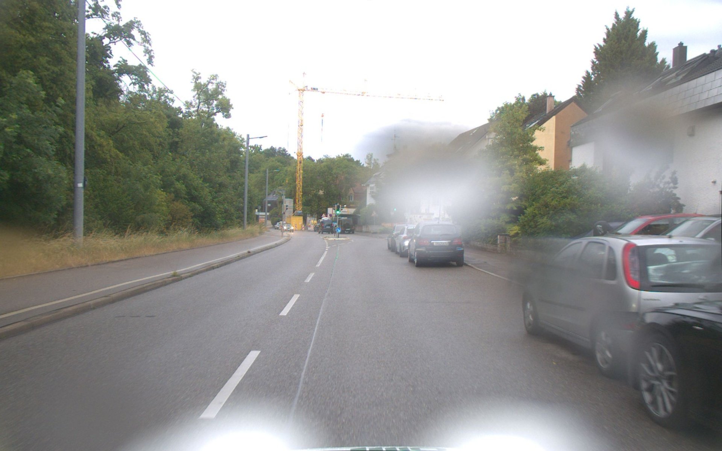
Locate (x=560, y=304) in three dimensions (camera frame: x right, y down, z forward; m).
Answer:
(2.45, 1.00, 7.68)

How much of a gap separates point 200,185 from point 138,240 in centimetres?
1443

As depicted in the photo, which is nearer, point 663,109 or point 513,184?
point 663,109

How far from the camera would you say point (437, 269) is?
2091 centimetres

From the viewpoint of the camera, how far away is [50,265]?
15.8 metres

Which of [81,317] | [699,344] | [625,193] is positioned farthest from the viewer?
[625,193]

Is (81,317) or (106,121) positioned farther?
(106,121)

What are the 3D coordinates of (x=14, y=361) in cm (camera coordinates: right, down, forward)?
(-398, 150, 685)

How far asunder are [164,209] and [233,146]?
4314 cm

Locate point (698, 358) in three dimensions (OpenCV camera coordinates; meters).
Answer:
(2.37, 0.93, 4.35)

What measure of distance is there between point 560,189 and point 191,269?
14094mm

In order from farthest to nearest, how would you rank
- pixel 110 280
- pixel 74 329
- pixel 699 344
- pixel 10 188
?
pixel 10 188 > pixel 110 280 > pixel 74 329 > pixel 699 344

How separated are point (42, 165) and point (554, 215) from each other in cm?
1689

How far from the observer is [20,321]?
29.1 feet

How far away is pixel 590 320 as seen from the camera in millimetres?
6802

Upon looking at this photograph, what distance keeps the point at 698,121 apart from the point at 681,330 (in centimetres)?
2106

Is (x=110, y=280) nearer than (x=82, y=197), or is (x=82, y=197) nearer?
(x=110, y=280)

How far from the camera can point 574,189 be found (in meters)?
23.3

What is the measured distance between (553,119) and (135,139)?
32603mm

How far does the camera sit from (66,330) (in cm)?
877

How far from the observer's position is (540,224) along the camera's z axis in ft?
74.0

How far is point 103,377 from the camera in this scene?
616cm

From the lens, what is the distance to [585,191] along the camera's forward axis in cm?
2292
